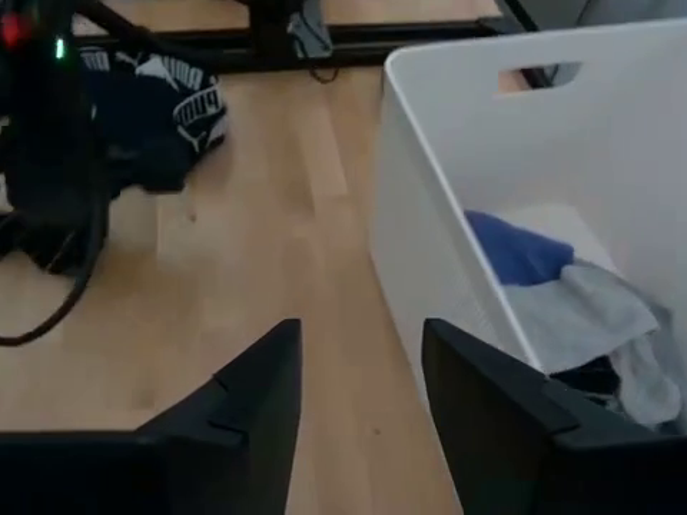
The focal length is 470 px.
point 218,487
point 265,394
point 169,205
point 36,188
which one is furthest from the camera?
point 169,205

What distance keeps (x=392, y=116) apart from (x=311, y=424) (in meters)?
0.270

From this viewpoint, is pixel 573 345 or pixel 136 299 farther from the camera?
pixel 136 299

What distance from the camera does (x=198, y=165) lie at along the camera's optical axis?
0.562m

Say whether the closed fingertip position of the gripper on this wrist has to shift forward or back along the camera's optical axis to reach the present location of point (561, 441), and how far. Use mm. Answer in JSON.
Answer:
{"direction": "back", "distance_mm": 51}

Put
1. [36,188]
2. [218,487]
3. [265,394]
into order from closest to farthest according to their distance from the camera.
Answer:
1. [218,487]
2. [265,394]
3. [36,188]

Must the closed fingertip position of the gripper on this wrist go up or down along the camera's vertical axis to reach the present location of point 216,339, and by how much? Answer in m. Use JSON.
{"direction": "down", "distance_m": 0.061}

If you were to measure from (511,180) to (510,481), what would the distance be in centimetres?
48.7

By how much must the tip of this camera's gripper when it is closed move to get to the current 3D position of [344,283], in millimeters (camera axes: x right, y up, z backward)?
(-5, -9, -386)

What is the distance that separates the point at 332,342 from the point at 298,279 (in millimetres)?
78

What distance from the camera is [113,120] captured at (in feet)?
1.728

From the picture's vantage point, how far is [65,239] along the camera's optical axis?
450mm

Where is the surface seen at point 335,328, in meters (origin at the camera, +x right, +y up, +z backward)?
(-0.009, -0.071, -0.467)

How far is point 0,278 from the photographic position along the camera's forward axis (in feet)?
1.488

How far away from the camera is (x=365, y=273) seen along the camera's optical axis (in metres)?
0.505

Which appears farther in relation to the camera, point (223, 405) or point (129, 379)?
point (129, 379)

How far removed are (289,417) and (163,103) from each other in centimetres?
53.8

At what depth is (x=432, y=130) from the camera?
16.24 inches

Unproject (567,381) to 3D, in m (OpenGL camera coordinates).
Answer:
(0.171, -0.095, -0.364)

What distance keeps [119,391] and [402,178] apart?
0.312m

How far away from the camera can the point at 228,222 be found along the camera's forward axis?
0.521 m

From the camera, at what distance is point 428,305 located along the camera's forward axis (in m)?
0.367

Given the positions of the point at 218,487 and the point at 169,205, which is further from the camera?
the point at 169,205

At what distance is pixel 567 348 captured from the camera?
0.363m

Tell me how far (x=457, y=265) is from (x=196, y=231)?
31.9 cm

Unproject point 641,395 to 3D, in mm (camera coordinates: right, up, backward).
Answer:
(240, -111, -385)

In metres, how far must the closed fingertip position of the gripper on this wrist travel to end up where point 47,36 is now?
0.304
